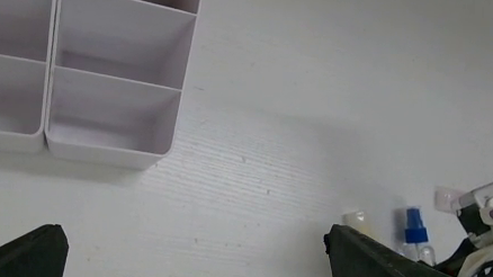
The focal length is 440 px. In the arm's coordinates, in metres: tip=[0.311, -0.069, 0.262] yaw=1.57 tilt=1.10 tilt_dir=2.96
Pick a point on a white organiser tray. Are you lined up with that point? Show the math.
White organiser tray: pixel (109, 135)
Where the gripper would land, going straight down: (112, 253)
Gap right in the picture ~ -0.007 m
Gap up in the picture ~ 0.104 m
Picture right, in the arm's axes = (cos(yaw), sin(yaw)) = (cos(1.57), sin(1.57)) = (0.001, 1.000)
Picture up, in the arm's axes = (-sin(yaw), cos(yaw)) = (-1.000, 0.001)
Move = gap right * picture right + gap up * picture up = -0.007 * (0.001, 1.000) + 0.104 * (-1.000, 0.001) = (-0.104, -0.007) m
New position = tip + move = (0.311, -0.069) + (-0.104, -0.007) = (0.207, -0.076) m
Distance to move = sqrt((-0.104)**2 + (-0.007)**2) = 0.104 m
Lined up (within 0.02 m)? 0.104 >= 0.02, so no
